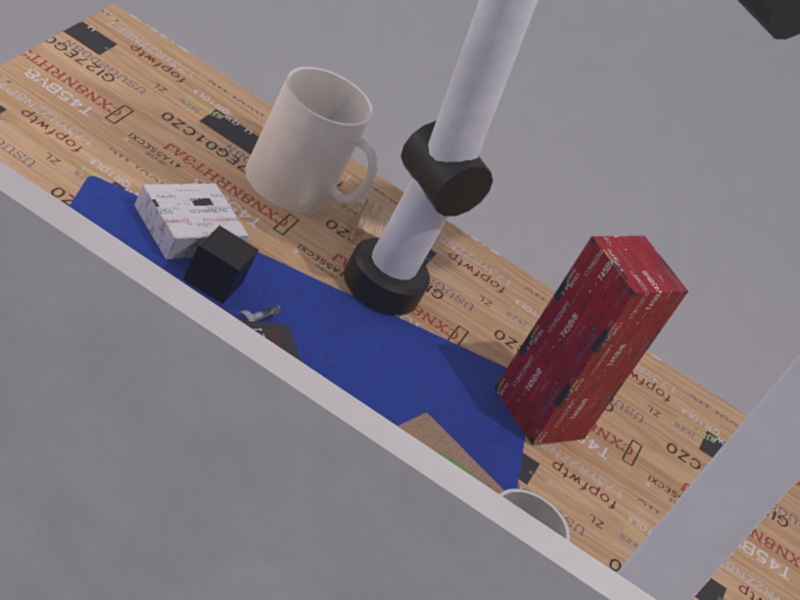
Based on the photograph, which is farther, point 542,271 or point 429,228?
point 542,271

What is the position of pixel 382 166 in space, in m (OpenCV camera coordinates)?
(-0.036, -0.276, 3.384)

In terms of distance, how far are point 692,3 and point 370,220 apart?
3.304 meters

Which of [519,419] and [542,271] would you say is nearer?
[519,419]

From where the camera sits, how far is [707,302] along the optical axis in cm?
352.8

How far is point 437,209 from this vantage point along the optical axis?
1.500 metres

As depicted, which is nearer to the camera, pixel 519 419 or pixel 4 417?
pixel 4 417

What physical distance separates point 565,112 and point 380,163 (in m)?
0.694

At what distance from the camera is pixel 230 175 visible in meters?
1.644

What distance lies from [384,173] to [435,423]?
1.987 m

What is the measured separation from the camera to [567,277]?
4.850 ft

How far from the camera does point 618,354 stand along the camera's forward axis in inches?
58.09

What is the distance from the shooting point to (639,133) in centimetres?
398.5

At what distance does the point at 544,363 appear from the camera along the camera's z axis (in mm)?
1507

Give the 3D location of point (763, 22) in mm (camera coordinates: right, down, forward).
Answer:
(302, -230, 1359)

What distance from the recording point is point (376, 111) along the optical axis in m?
3.538

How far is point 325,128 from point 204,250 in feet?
0.643

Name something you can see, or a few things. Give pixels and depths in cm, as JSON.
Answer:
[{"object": "block", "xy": [370, 222], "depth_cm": 164.7}, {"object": "mug", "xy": [311, 142], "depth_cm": 159.1}]
